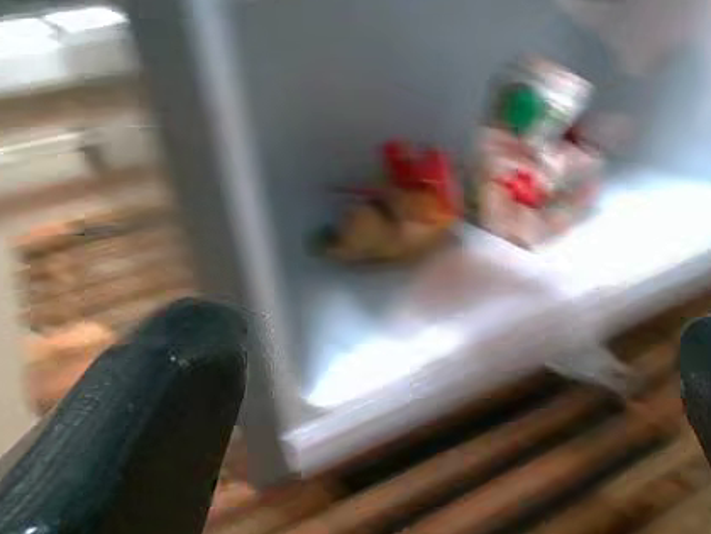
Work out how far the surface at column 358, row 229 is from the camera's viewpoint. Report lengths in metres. 0.417 m
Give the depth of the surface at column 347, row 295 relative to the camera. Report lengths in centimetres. 39.9 cm
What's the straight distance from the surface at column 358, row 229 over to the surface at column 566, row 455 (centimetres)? 17.5 cm
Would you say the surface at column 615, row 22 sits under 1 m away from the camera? Yes
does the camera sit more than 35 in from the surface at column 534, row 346 No
